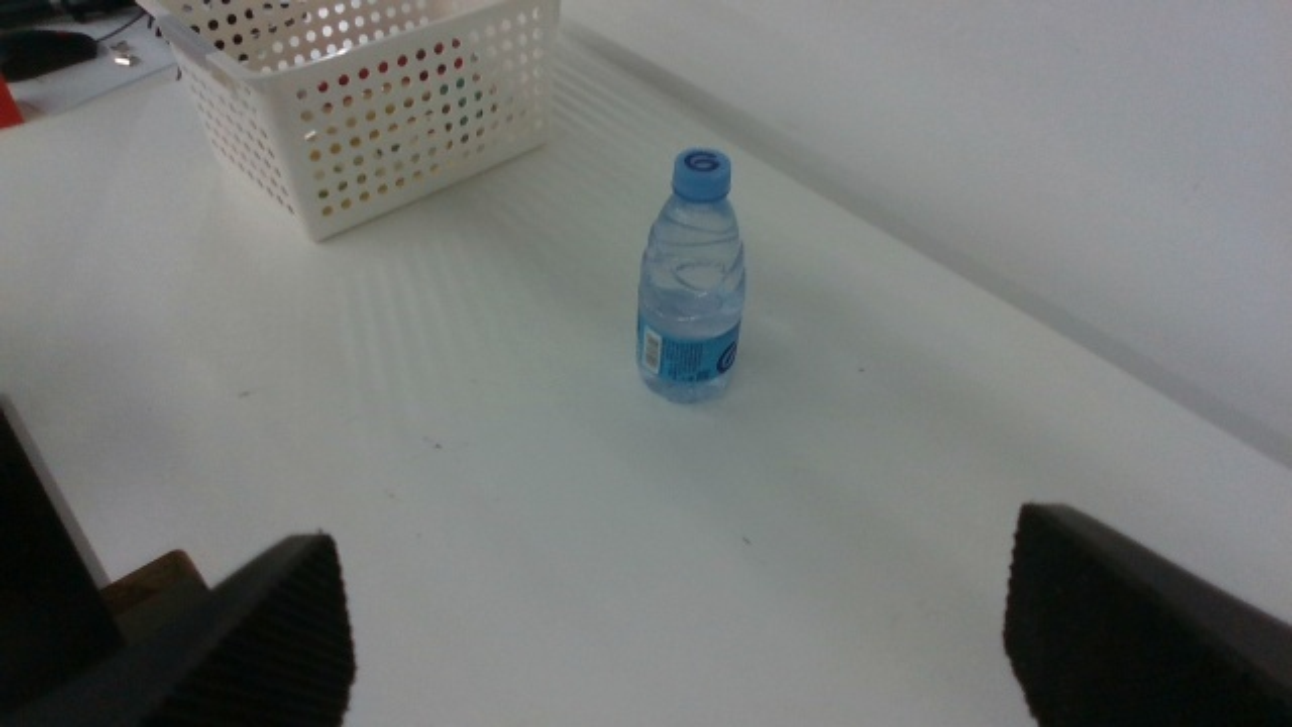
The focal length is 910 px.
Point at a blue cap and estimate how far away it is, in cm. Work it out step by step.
Pixel: (701, 168)
Edge pixels: (673, 174), (729, 174)
Apparent size = 729 - 673 = 56 px
Actual size ≈ 3.1 cm
Depth = focal length * actual size / apparent size = 910 * 3.1 / 56 = 50.4 cm
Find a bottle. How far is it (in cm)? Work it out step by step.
Pixel: (693, 259)
Edge pixels: (640, 275), (743, 275)
Apparent size = 743 - 640 = 103 px
Actual size ≈ 6.1 cm
Depth = focal length * actual size / apparent size = 910 * 6.1 / 103 = 53.9 cm
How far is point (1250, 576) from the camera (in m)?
0.508
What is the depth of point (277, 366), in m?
0.614
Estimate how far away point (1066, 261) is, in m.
0.685
